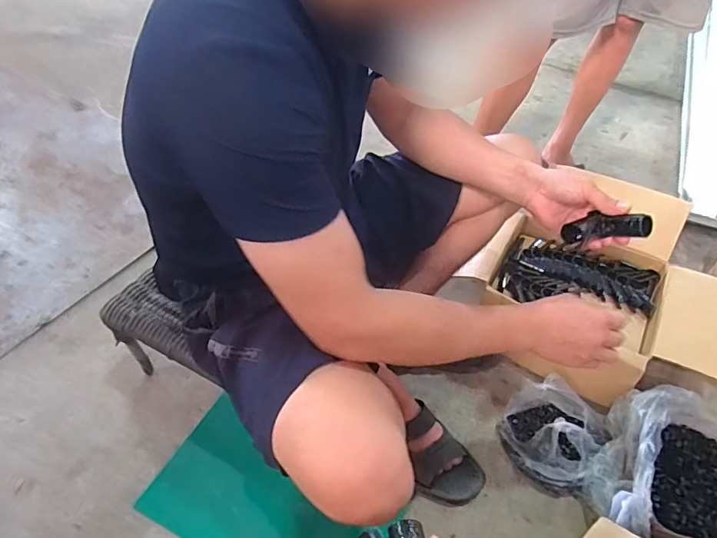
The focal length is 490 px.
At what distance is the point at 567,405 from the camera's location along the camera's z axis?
0.897m

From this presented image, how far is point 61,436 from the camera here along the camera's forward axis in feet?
2.918

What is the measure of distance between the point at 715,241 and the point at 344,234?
115.3 centimetres

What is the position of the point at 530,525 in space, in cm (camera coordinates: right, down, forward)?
(27.5, 41.0, 78.6)

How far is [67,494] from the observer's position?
82.0cm

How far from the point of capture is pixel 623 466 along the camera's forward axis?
2.632ft

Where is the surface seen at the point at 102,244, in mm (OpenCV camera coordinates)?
(-642, -63, 1234)

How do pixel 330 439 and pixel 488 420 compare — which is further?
pixel 488 420

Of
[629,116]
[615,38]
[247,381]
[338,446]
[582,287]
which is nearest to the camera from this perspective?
[338,446]

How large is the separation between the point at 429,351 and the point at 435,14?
0.417 meters

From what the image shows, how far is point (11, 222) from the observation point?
1.324 metres

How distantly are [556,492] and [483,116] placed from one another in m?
0.873

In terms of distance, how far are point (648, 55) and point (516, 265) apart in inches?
62.36

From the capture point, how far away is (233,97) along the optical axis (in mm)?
461

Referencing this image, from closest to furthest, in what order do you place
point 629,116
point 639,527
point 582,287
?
point 639,527 < point 582,287 < point 629,116

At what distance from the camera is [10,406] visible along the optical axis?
921 millimetres

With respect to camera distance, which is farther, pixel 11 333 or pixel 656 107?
pixel 656 107

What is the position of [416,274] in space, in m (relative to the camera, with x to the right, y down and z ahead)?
(0.106, 0.010, 0.893)

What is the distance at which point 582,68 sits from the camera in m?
1.266

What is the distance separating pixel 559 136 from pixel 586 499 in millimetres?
965

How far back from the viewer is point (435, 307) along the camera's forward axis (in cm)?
55.1

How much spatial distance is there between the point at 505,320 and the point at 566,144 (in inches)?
37.43

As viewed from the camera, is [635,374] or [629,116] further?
[629,116]
